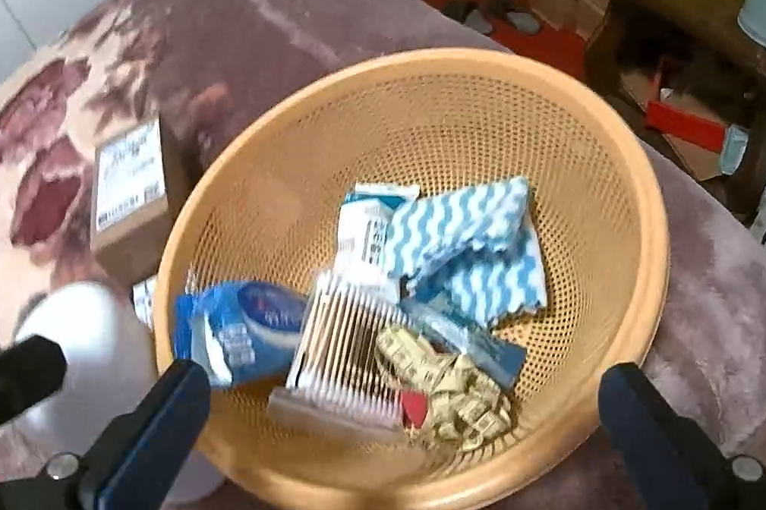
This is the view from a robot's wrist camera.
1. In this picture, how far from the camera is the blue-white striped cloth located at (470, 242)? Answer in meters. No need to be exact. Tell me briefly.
Its depth is about 0.26 m.
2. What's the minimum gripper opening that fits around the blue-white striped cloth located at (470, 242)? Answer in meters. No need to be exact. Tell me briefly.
I'd estimate 0.09 m.
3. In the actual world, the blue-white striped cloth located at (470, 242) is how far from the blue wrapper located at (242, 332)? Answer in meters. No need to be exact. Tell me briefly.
Around 0.13 m.
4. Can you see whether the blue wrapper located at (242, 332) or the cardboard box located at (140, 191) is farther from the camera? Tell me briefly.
I'd go with the cardboard box.
